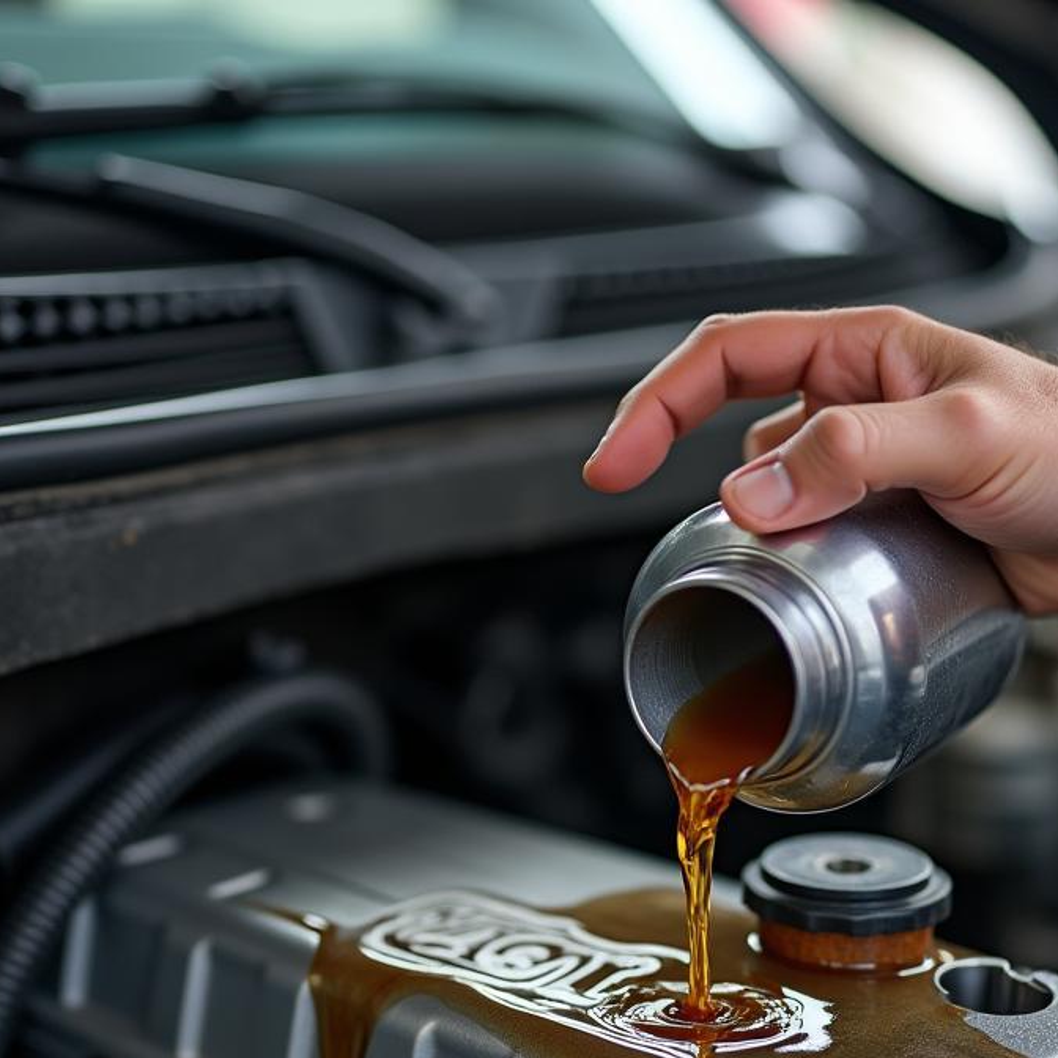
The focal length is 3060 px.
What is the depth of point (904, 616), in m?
0.88
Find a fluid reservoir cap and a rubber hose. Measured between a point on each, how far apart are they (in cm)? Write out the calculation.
Fluid reservoir cap: at (847, 885), depth ≈ 93.8 cm
Rubber hose: at (104, 847), depth ≈ 102.0 cm
Difference in the image plane ≈ 24.3 cm
Depth difference = 102.0 − 93.8 = 8.2 cm
Total distance = √(difference in the image plane² + depth difference²) = √(24.3² + 8.2²) = 25.6 cm
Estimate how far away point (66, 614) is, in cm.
99.4
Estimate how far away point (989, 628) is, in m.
0.93
